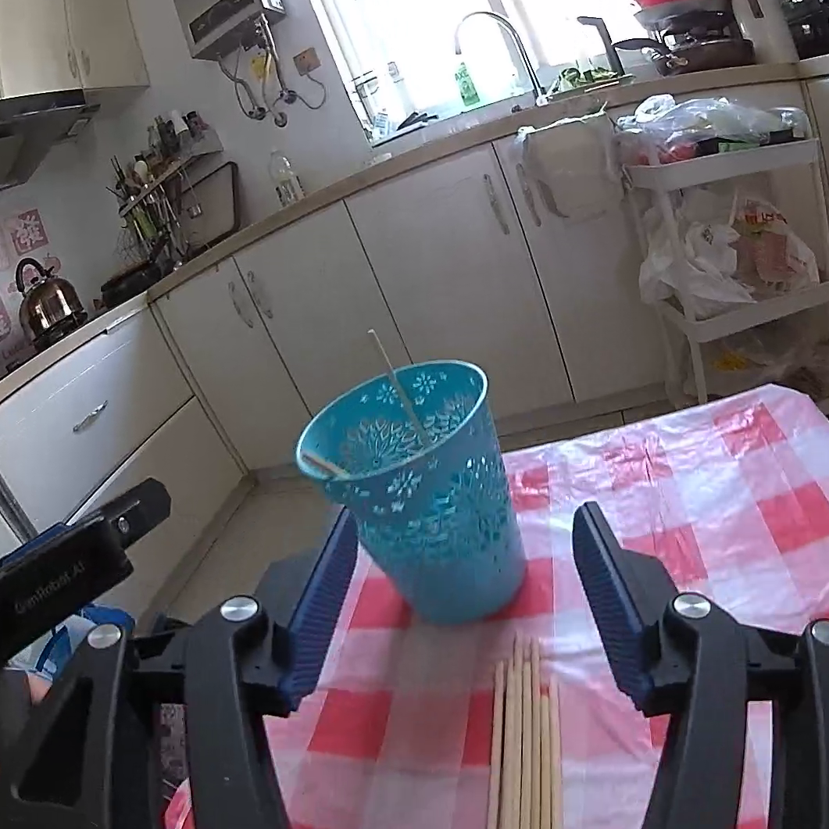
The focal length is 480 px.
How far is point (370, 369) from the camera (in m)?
1.271
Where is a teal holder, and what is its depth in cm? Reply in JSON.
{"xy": [431, 491], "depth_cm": 25.9}
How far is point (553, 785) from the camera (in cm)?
19.6
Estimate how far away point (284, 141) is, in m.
1.467
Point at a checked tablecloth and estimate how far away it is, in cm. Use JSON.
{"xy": [775, 577], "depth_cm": 25.3}
